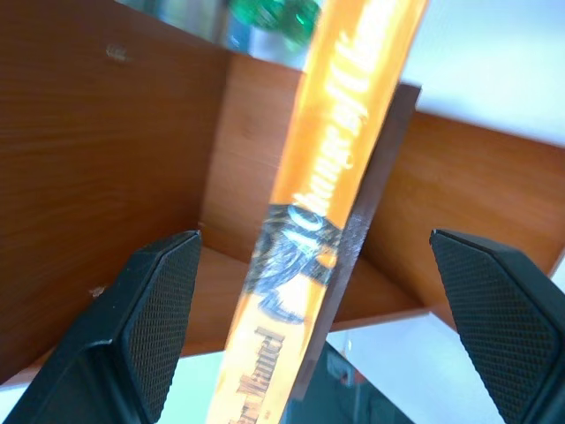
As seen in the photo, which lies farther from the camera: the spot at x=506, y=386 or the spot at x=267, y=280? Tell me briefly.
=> The spot at x=267, y=280 is further.
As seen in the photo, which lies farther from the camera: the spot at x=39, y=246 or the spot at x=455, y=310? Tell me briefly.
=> The spot at x=39, y=246 is further.
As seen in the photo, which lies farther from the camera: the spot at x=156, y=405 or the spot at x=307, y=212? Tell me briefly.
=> The spot at x=307, y=212 is further.
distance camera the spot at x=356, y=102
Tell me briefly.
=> 88 mm, roughly.
